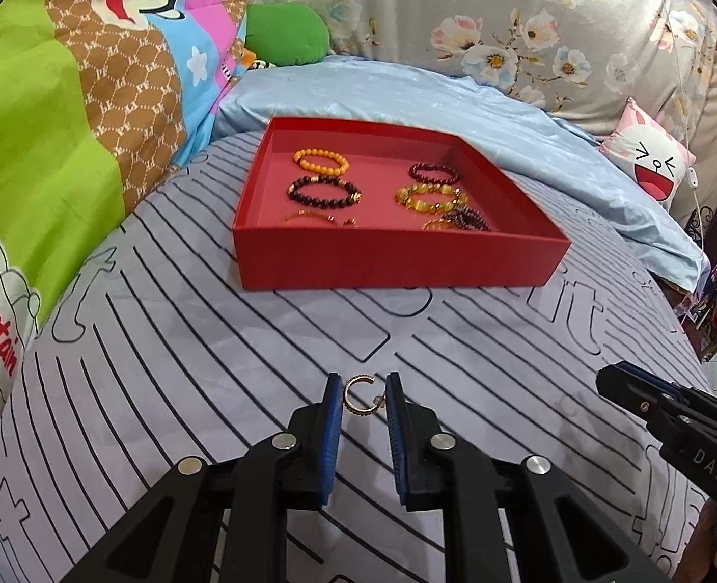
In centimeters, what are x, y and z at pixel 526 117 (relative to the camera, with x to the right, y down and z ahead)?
(53.7, -56.4, 79.4)

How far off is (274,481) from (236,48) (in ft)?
2.375

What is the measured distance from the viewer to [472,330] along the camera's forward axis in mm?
197

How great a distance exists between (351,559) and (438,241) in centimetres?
17.5

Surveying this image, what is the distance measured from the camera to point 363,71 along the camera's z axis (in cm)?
79.4

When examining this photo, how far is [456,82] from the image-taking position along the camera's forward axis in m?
0.874

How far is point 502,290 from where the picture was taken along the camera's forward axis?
0.228 meters

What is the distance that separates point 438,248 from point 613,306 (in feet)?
0.726

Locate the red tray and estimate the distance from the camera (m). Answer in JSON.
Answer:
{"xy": [398, 265], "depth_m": 0.194}

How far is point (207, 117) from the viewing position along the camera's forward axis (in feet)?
1.248

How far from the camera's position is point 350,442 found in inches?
5.46

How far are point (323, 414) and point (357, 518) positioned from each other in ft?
0.218

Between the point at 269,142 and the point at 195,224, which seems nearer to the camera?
the point at 195,224

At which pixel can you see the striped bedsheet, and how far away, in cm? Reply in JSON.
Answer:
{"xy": [210, 377], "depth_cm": 14.9}

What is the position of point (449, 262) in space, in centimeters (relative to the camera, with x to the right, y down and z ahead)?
(6.0, -1.9, 19.8)

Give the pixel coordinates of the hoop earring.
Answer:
[357, 397]

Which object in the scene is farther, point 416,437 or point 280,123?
point 280,123

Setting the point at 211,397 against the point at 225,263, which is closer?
the point at 211,397

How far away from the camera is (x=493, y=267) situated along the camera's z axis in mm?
209

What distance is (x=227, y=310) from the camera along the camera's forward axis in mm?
181
